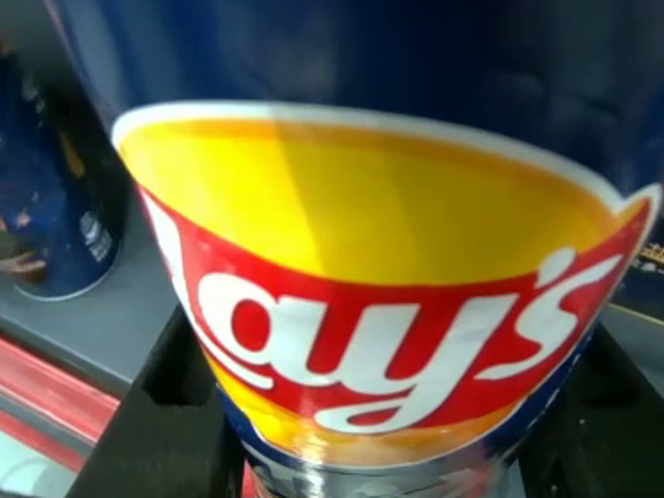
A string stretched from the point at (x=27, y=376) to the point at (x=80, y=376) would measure 4cm.
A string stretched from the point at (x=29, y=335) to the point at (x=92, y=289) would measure 6cm.
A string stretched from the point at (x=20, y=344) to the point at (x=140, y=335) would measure 8cm.
